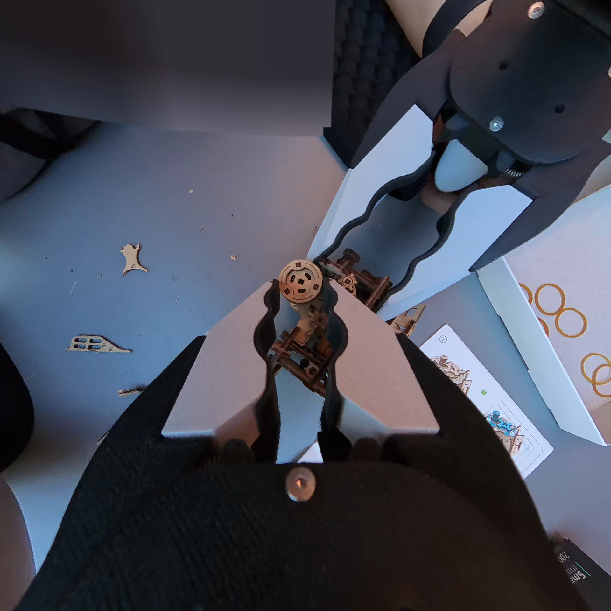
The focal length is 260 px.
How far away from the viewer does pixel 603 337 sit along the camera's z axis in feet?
0.751

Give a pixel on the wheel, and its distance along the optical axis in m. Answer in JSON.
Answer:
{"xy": [300, 281], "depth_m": 0.154}

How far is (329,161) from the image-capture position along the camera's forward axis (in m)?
0.229

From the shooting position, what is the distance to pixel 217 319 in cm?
21.6

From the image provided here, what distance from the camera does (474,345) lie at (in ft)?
0.737

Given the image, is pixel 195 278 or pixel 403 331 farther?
pixel 195 278

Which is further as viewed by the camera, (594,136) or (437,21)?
(437,21)

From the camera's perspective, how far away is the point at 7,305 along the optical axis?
207 millimetres

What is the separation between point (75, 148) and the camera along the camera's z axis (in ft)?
0.715

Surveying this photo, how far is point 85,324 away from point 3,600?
0.157m

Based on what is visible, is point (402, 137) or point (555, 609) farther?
point (402, 137)

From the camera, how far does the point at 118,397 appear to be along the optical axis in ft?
0.680

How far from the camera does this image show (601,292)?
23.1 centimetres

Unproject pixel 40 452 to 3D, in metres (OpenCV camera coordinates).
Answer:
(-0.209, 0.116, 0.202)

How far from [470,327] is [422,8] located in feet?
0.820

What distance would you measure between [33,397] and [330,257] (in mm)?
265

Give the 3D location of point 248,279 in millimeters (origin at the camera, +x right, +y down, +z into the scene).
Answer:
(-49, -22, 219)

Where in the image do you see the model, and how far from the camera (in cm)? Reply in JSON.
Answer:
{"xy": [304, 350], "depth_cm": 15.8}

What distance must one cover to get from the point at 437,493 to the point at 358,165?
14.2cm
